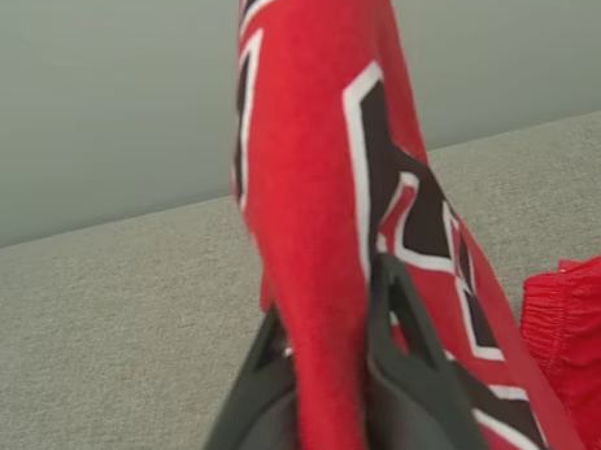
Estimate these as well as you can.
* **the point at (x=584, y=352) z distance from camera:** 237 mm
* **measured depth of the point at (x=544, y=38):** 559 mm
* **the point at (x=139, y=350) depth value:** 343 mm
* **farther target (the point at (x=204, y=291), the point at (x=387, y=384)):** the point at (x=204, y=291)
* **the point at (x=95, y=427) depth value:** 321 mm
* **the point at (x=96, y=129) depth estimate:** 651 mm
